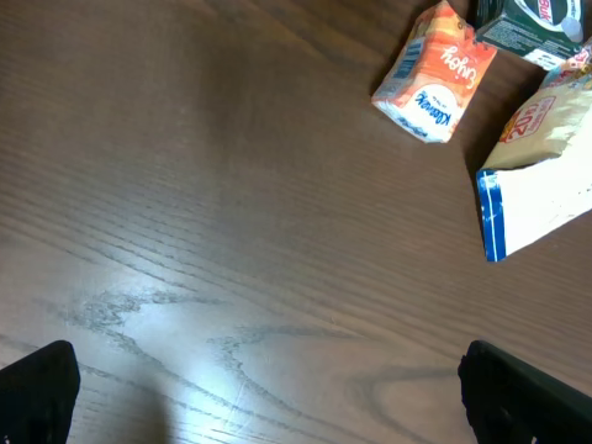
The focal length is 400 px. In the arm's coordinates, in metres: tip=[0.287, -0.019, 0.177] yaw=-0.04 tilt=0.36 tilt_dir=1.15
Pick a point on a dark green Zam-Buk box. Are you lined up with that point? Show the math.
Dark green Zam-Buk box: pixel (532, 28)
Spot straight below the gripper: (226, 239)
Offset right in the picture ≈ 0.181 m
Offset up in the picture ≈ 0.134 m
Picture right, in the arm's axes = (cos(yaw), sin(yaw)) = (cos(-0.04), sin(-0.04)) = (0.999, -0.040)
Picture up, in the arm's axes = (-sin(yaw), cos(yaw)) = (0.040, 0.999)
Move = offset right * picture right + offset up * picture up = 0.181 * (0.999, -0.040) + 0.134 * (0.040, 0.999) = (0.186, 0.127) m
Target = tip + move = (0.287, -0.019) + (0.186, 0.127) = (0.473, 0.108) m
Length of the move = sqrt(0.186^2 + 0.127^2) = 0.225 m
Lined up (within 0.02 m)? 0.225 >= 0.02, so no
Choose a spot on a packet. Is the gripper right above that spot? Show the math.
Packet: pixel (426, 91)
Spot straight below the gripper: (226, 239)
Offset right in the picture ≈ 0.120 m
Offset up in the picture ≈ 0.097 m
Picture right, in the arm's axes = (cos(yaw), sin(yaw)) = (cos(-0.04), sin(-0.04)) = (0.999, -0.040)
Picture up, in the arm's axes = (-sin(yaw), cos(yaw)) = (0.040, 0.999)
Move = offset right * picture right + offset up * picture up = 0.120 * (0.999, -0.040) + 0.097 * (0.040, 0.999) = (0.124, 0.092) m
Target = tip + move = (0.287, -0.019) + (0.124, 0.092) = (0.411, 0.073) m
Length of the move = sqrt(0.124^2 + 0.092^2) = 0.154 m
Lined up (within 0.02 m)? 0.154 >= 0.02, so no
